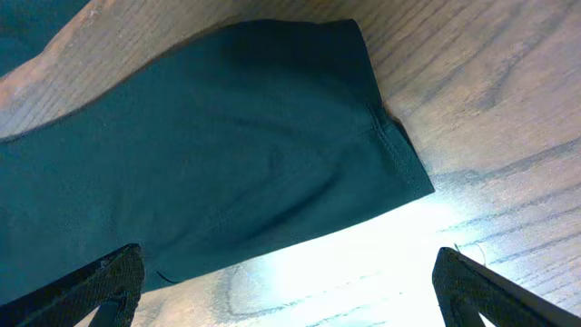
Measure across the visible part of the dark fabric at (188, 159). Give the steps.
Physical size ≈ 14.5 cm
Endpoints: (156, 61), (223, 266)
Size in the image = √((223 − 156)² + (266 − 61)²) = 216 px
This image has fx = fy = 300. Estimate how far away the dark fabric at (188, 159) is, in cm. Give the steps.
Distance from the camera = focal length × physical size / size in the image = 300 × 14.5 / 216 = 20.1 cm
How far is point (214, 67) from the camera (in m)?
0.177
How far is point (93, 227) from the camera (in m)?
0.222
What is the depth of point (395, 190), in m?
0.175
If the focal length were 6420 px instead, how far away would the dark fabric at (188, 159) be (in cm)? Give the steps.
Distance from the camera = focal length × physical size / size in the image = 6420 × 14.5 / 216 = 431.0 cm
